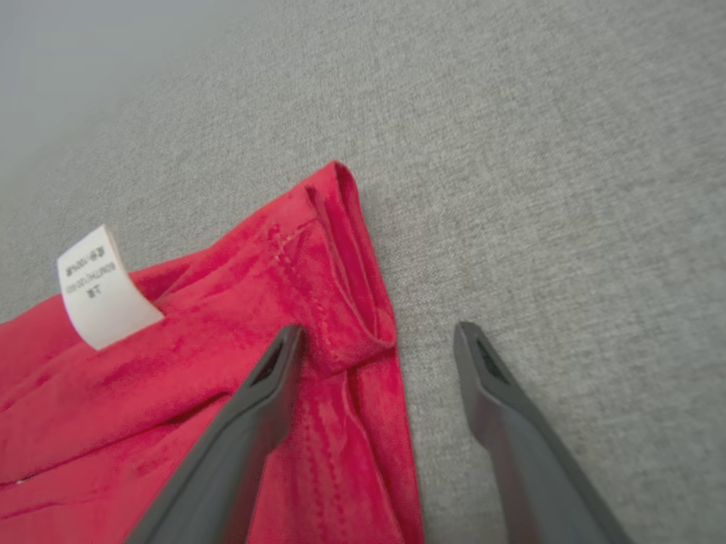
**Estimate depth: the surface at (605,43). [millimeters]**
roughly 107 mm

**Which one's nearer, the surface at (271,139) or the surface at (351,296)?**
the surface at (351,296)

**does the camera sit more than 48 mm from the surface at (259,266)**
yes

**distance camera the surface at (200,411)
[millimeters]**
roughly 106 mm

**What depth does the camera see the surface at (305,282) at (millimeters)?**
roughly 97 mm

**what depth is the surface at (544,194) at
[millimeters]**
roughly 96 mm

